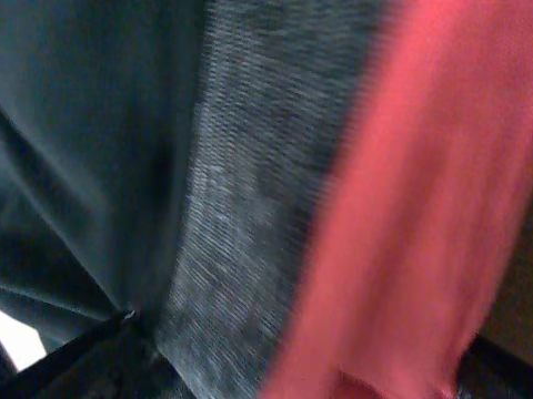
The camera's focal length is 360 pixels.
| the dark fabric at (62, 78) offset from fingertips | Left by 8.1 cm, up by 5.7 cm, forward by 6.6 cm |
